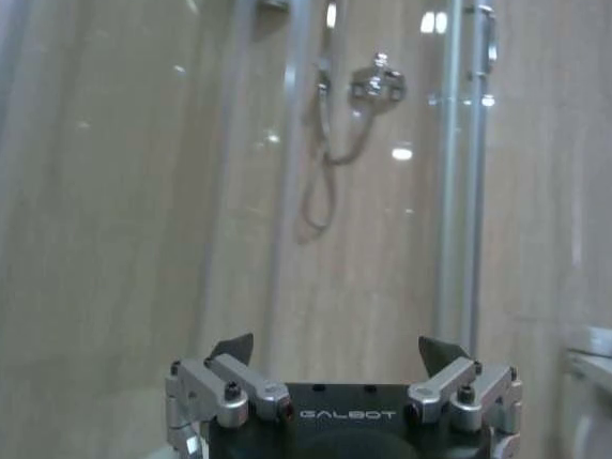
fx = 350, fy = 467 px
Operator: Find the distance between the surface at (588, 89) and the camera.
Robot: about 1.22 meters
Operator: How far apart are the surface at (588, 89) and the surface at (167, 139) in real space, point to point?
Robot: about 1.45 meters
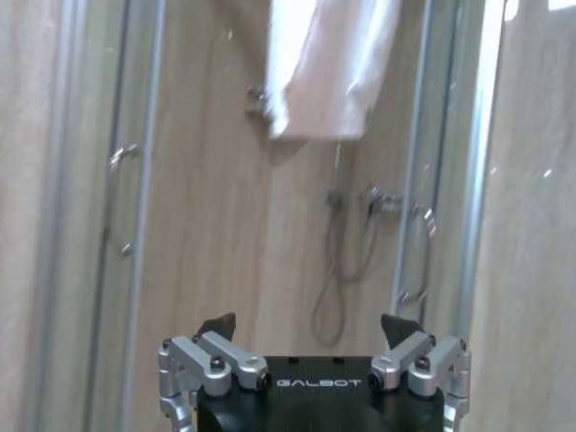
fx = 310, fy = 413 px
Operator: Find the distance between the surface at (11, 258) and the camera.
Robot: about 0.56 meters
Operator: How far apart are the surface at (251, 330) and the surface at (24, 186) in real space, point to point?
Robot: about 0.70 meters
